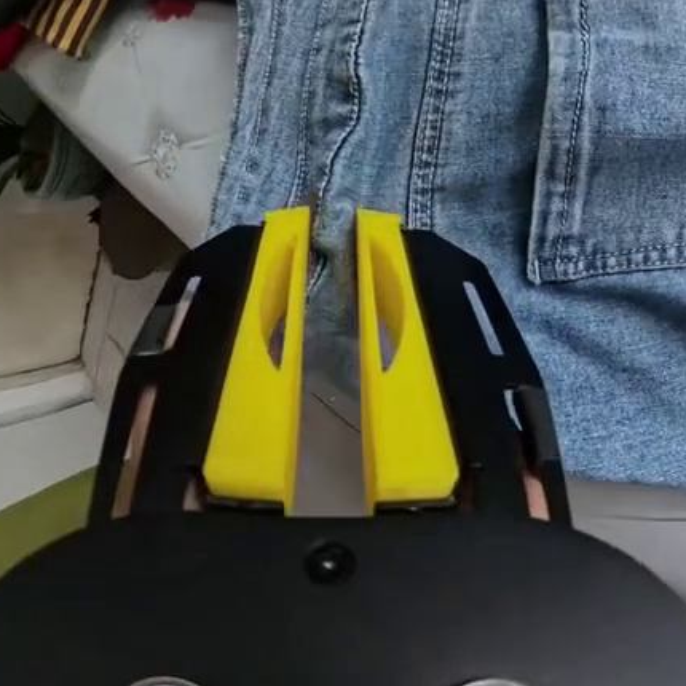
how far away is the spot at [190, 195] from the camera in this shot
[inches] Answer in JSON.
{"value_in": 11.2}
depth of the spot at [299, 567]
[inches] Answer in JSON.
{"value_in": 2.2}
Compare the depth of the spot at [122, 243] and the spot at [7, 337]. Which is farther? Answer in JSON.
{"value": "spot at [7, 337]"}
